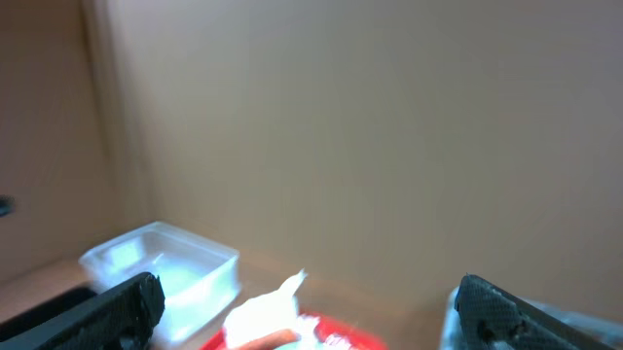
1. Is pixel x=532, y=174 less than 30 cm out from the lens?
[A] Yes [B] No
[B]
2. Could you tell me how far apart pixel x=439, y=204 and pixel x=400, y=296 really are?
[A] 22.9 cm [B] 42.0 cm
[A]
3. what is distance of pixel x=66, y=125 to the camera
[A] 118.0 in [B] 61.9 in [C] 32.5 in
[C]
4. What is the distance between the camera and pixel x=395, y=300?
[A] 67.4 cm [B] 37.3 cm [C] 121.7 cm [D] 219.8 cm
[A]
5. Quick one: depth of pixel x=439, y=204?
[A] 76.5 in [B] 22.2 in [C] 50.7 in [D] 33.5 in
[B]
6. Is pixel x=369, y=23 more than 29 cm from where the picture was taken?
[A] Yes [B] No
[A]
